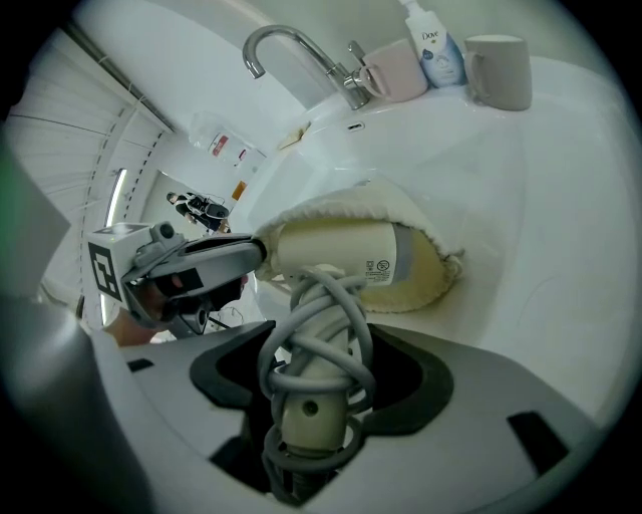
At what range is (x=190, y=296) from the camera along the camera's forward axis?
10.3 centimetres

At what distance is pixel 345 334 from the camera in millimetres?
79

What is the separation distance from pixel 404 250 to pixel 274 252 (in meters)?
0.109

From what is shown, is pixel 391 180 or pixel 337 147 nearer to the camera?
pixel 391 180

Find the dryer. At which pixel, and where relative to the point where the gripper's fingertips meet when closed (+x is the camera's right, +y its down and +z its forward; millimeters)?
[337, 255], offset (18, -51, -2)

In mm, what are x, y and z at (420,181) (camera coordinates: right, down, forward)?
(194, -139, 247)

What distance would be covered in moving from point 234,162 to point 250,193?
931mm

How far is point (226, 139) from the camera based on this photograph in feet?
3.203

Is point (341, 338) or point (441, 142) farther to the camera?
point (441, 142)

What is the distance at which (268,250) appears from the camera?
13.2 centimetres

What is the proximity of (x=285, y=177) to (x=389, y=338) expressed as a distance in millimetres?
576

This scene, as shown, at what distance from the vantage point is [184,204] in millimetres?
2541

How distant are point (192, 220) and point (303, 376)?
4093 millimetres

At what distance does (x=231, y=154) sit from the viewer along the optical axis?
1.071 m

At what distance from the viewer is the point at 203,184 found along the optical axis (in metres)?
2.640

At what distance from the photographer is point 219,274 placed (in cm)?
10.9

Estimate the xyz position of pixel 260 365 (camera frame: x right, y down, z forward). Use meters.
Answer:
(-0.032, 0.060, 0.066)

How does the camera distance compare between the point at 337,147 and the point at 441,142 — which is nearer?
the point at 441,142
